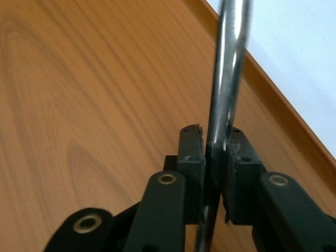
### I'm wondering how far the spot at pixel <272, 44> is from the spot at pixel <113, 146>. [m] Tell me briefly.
Approximately 0.124 metres.

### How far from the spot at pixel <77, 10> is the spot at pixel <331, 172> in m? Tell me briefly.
About 0.191 metres, straight-line.

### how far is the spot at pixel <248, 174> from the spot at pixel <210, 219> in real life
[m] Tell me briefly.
Roughly 0.027 metres.

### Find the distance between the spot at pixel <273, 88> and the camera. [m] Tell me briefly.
Roughly 0.128 metres.

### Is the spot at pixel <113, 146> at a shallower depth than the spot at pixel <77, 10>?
Yes.

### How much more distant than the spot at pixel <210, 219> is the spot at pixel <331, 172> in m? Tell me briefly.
About 0.028 metres further away.

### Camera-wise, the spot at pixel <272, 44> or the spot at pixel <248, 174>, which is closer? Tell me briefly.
The spot at pixel <248, 174> is nearer.

